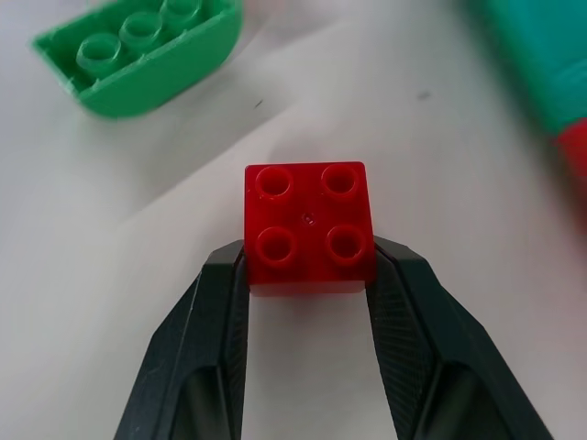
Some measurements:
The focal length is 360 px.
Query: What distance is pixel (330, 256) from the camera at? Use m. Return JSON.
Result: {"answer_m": 0.083}
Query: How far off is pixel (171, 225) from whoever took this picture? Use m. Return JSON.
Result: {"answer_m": 0.123}
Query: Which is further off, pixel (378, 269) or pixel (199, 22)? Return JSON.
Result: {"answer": "pixel (199, 22)"}
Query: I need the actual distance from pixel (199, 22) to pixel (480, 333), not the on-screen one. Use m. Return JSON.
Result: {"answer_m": 0.124}
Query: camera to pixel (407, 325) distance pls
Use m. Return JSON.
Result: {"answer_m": 0.065}
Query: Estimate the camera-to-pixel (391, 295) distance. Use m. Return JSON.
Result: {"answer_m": 0.074}
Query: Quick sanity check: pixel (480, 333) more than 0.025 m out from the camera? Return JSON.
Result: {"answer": true}
